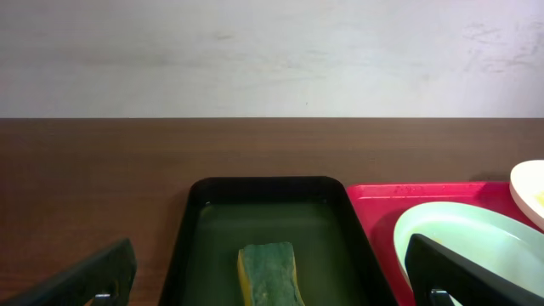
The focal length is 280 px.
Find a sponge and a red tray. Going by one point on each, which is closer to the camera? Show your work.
Sponge: at (267, 268), depth ≈ 25.3 cm
Red tray: at (380, 201), depth ≈ 38.4 cm
Depths: 25.3 < 38.4
Answer: sponge
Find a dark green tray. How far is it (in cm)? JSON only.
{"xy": [246, 211], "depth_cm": 35.4}
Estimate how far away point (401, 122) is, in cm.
63.6
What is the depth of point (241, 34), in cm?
53.6
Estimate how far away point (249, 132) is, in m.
0.563
